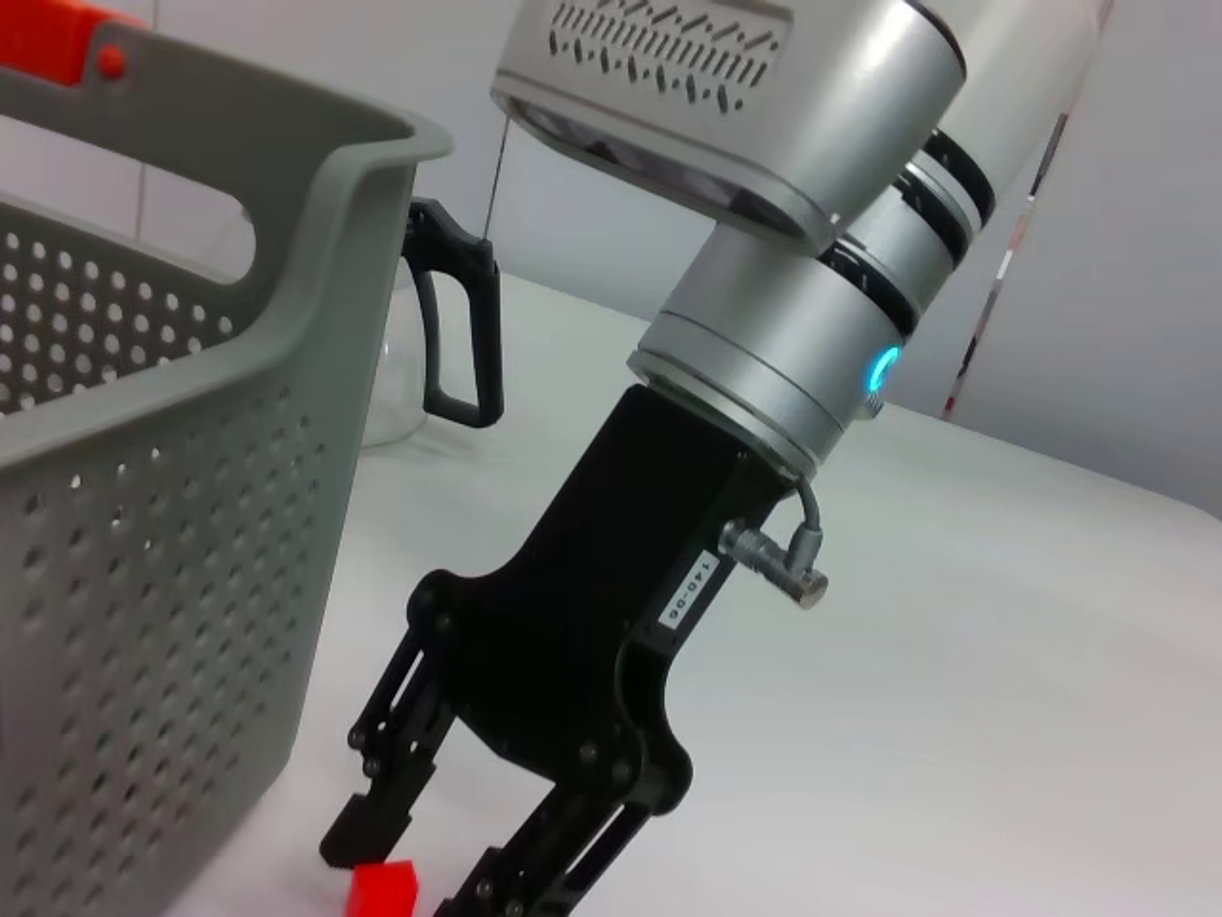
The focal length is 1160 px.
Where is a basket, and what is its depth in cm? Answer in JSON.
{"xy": [180, 430], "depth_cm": 22.0}
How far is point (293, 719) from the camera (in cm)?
33.0
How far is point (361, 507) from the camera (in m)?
0.518
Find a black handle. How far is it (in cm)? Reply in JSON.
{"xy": [440, 247], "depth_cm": 54.1}
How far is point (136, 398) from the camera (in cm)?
19.6
